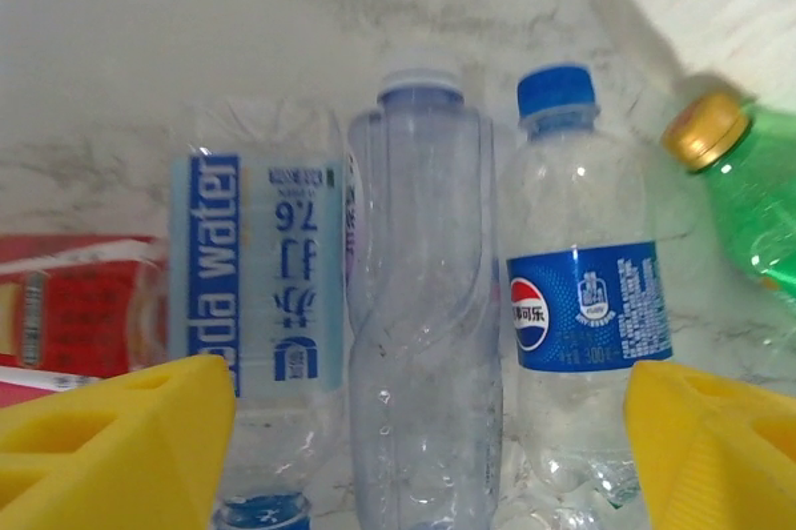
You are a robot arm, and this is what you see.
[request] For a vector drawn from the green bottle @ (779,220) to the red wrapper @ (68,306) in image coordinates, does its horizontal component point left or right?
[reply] Left
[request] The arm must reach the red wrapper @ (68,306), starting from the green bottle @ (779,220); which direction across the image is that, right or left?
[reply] Left
